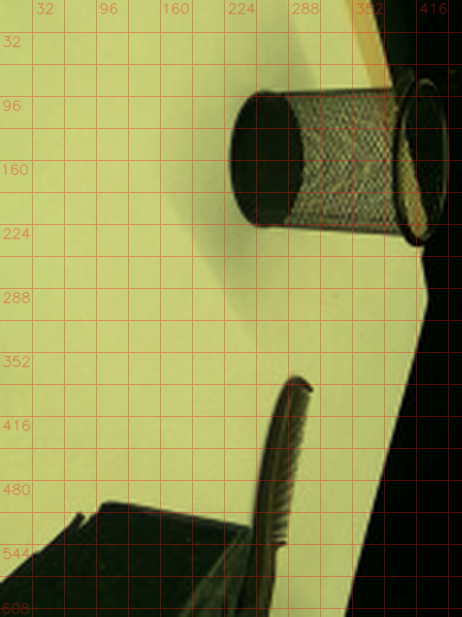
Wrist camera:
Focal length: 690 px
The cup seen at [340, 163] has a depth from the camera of 35 cm.
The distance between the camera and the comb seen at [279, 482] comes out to 46 cm.
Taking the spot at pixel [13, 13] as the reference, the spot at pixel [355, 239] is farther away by 32 cm.
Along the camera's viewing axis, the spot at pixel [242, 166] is 38 cm out.
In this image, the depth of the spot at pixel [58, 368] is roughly 29 cm.
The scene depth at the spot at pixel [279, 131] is 37 cm.
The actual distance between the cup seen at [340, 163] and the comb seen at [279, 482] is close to 21 cm.
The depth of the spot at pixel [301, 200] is 37 cm.
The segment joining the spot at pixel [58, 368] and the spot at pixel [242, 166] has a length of 16 cm.
